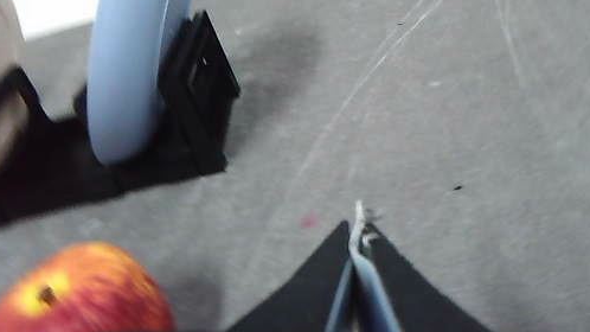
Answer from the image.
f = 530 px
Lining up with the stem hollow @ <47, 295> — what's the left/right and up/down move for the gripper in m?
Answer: You'd go 0.132 metres left and 0.076 metres down.
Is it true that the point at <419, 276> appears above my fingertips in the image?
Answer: No.
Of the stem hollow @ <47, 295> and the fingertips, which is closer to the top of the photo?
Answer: The fingertips are nearer the top of the photo than the stem hollow @ <47, 295>.
